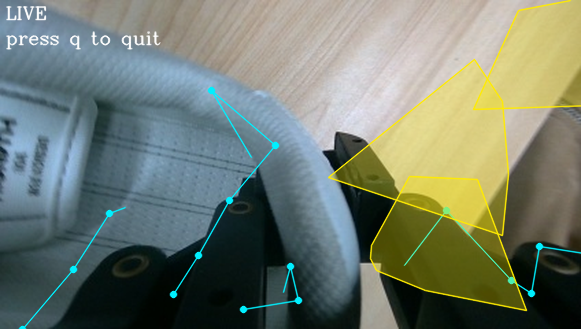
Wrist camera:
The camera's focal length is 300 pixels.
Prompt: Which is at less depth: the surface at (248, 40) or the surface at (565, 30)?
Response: The surface at (248, 40)

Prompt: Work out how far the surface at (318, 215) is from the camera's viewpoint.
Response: Around 2.9 inches

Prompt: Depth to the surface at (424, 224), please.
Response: Around 2.7 inches

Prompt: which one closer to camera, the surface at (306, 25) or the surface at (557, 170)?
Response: The surface at (306, 25)

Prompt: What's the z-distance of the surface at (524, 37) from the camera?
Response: Around 7.4 inches

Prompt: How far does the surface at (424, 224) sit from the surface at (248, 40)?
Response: Around 4.8 inches

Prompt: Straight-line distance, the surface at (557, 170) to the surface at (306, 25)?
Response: Around 7.4 inches

